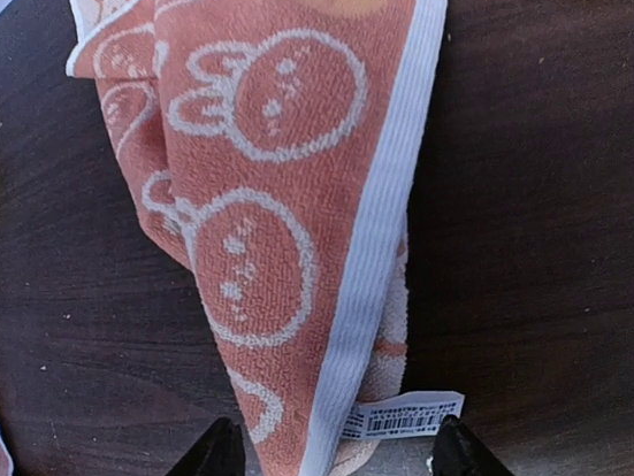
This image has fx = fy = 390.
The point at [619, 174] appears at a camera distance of 10.8 centimetres.
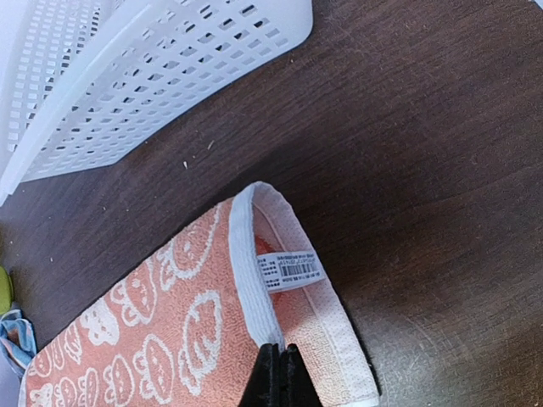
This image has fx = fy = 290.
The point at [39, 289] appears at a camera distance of 31.2 centimetres.
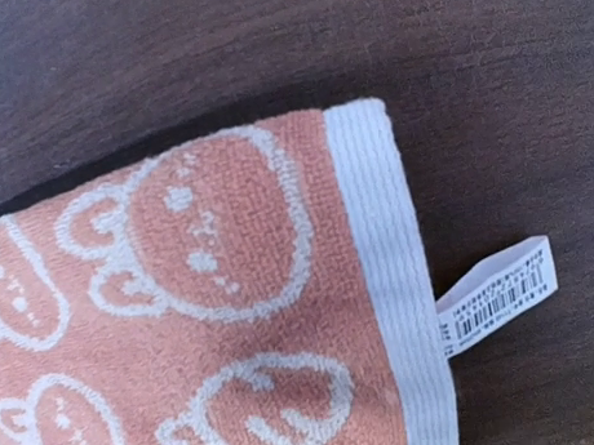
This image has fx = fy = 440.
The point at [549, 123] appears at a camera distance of 9.9 centimetres.
